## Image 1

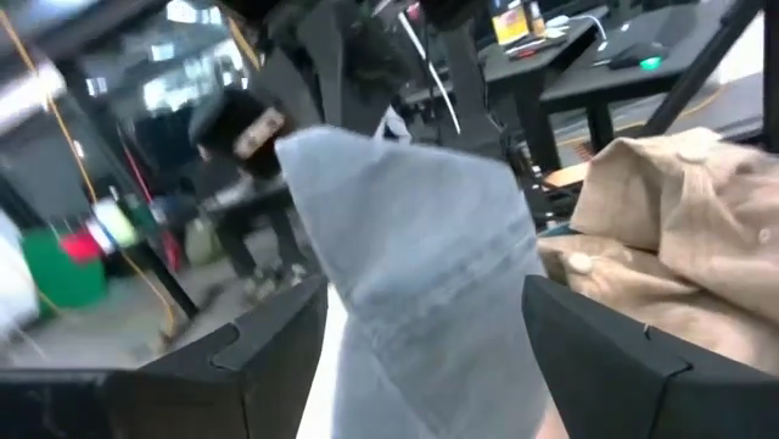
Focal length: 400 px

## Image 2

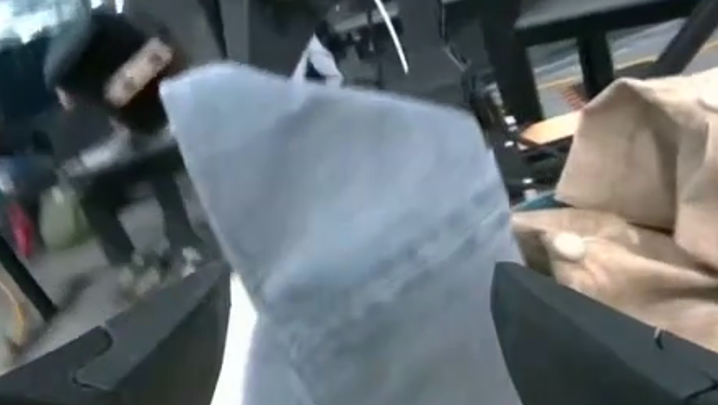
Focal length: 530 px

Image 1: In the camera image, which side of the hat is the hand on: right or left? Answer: Left
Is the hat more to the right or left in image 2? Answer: Right
